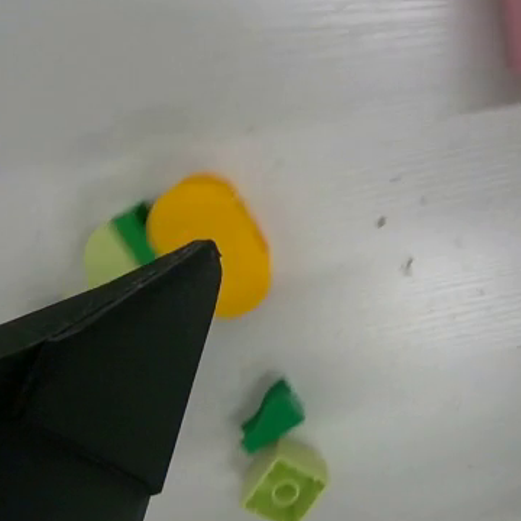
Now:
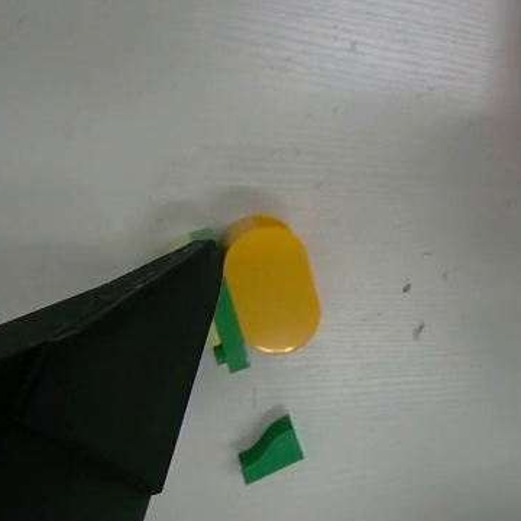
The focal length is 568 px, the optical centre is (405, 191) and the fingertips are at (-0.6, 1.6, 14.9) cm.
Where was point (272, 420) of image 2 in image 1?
[269, 385]
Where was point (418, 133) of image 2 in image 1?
[350, 52]
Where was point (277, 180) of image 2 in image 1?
[203, 134]
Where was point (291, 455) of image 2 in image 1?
[292, 418]
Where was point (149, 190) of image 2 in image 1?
[70, 177]
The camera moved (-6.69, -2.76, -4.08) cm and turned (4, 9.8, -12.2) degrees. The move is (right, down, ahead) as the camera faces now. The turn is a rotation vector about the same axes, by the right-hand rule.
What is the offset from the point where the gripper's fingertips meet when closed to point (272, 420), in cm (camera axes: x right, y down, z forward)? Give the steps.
Same point in image 1: (269, 385)
Lens distortion: small
With the camera's turn undone = (269, 385) rotated by (-4, -9.8, 12.2) degrees = (109, 397)
Parallax in x = 109 - 272 = -163 px
Pixels from centre = 109 - 405 = -296 px
Depth = (focal length × move right - pixels from centre × move ahead) / parallax = (568 × (-6.69) - (-296) × (-4.08)) / (-163) = (-3799.92 - 1207.68) / (-163) = -5007.6 / (-163) = 30.7 cm
Right of the camera = (x - centre x) × depth / focal length = (272 - 405) × 30.7 / 568 = -7.2 cm
Down from the camera = (y - centre y) × depth / focal length = (420 - 191) × 30.7 / 568 = 12.4 cm
Offset = (right, down, depth) - fingertips = (-7.2, 12.4, 30.7) - (-0.6, 1.6, 14.9) = (-6.6, 10.8, 15.8) cm
Would closing now pinch that exact spot? no
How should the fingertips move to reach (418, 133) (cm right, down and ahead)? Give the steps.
Same point in image 1: (350, 52)
Lens distortion: small
With the camera's turn undone = (350, 52) rotated by (-4, -9.8, 12.2) degrees = (279, 71)
Parallax in x = 279 - 418 = -139 px
Pixels from centre = 279 - 405 = -126 px
Depth = (focal length × move right - pixels from centre × move ahead) / parallax = (568 × (-6.69) - (-126) × (-4.08)) / (-139) = (-3799.92 - 514.08) / (-139) = -4314 / (-139) = 31.0 cm
Right of the camera = (x - centre x) × depth / focal length = (418 - 405) × 31.0 / 568 = 0.7 cm
Down from the camera = (y - centre y) × depth / focal length = (133 - 191) × 31.0 / 568 = -3.2 cm
Offset = (right, down, depth) - fingertips = (0.7, -3.2, 31.0) - (-0.6, 1.6, 14.9) = (1.3, -4.8, 16.1) cm
Would closing now pinch that exact spot? no
